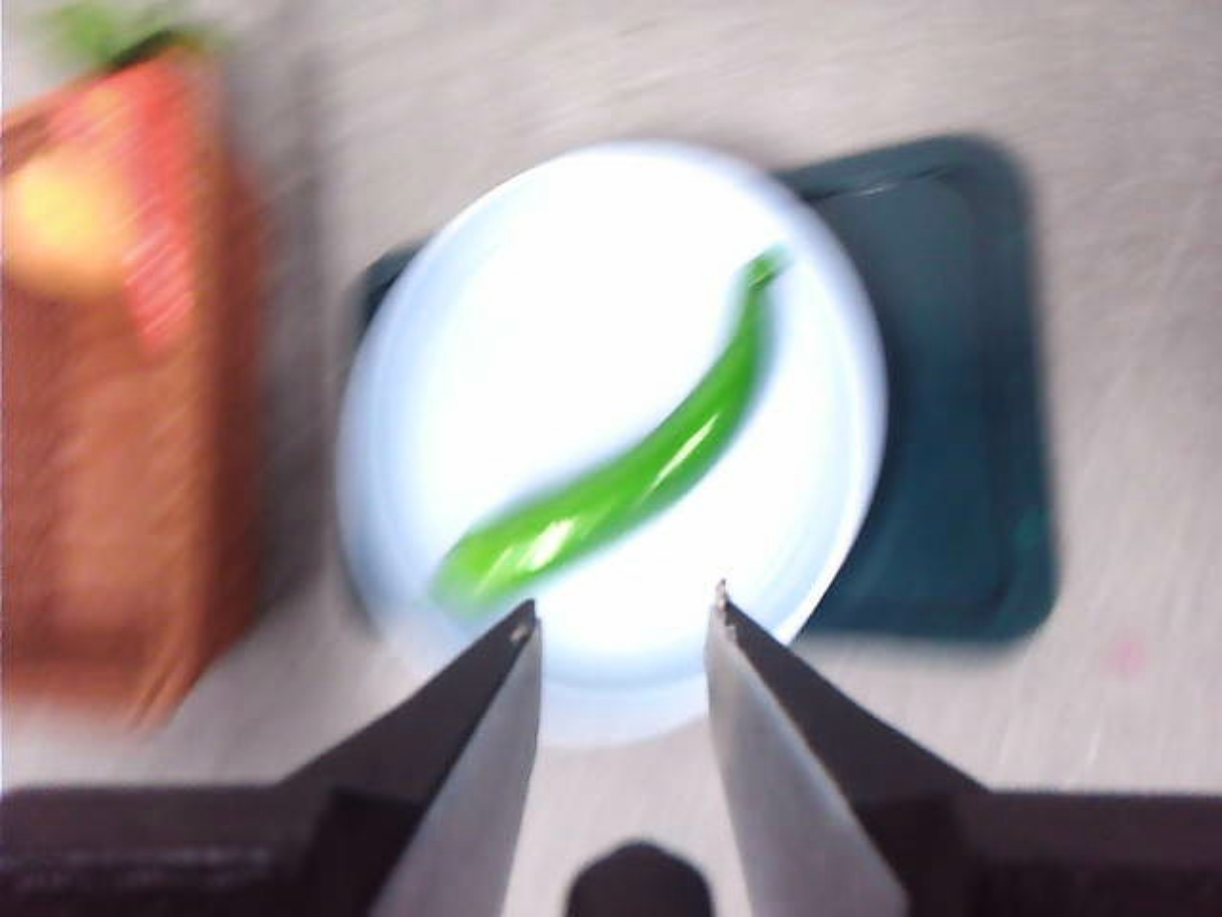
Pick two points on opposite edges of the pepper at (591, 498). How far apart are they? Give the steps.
True size ≈ 14.9 cm
Edge pixels: (467, 617), (770, 328)
Apparent size = √((770 − 467)² + (617 − 328)²) = 419 px
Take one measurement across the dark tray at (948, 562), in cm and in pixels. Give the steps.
True size ≈ 15.3 cm
Edge pixels: (903, 146), (933, 636)
Apparent size = √((933 − 903)² + (636 − 146)²) = 491 px
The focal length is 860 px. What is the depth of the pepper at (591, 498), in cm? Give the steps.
Depth = focal length × true size ÷ apparent size = 860 × 14.9 ÷ 419 = 30.6 cm
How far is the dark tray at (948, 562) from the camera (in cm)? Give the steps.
Depth = focal length × true size ÷ apparent size = 860 × 15.3 ÷ 491 = 26.8 cm
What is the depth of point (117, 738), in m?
0.414
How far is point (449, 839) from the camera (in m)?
0.084
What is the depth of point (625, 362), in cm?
31.5
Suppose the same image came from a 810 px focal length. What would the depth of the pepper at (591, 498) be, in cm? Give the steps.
Depth = focal length × true size ÷ apparent size = 810 × 14.9 ÷ 419 = 28.8 cm
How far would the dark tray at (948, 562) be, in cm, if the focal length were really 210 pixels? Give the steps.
Depth = focal length × true size ÷ apparent size = 210 × 15.3 ÷ 491 = 6.5 cm
